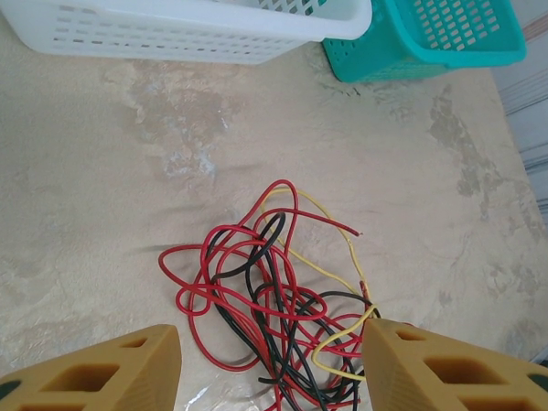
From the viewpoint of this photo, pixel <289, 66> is 36.0 centimetres away.
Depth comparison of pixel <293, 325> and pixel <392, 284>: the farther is pixel <392, 284>.
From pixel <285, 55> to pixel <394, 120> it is 16.1 centimetres.
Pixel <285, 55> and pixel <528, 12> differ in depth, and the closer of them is pixel <285, 55>.
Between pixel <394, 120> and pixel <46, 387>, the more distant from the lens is pixel <394, 120>.
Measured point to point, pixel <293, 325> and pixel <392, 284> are 15.5 centimetres apart.
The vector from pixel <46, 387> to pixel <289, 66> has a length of 34.9 centimetres.
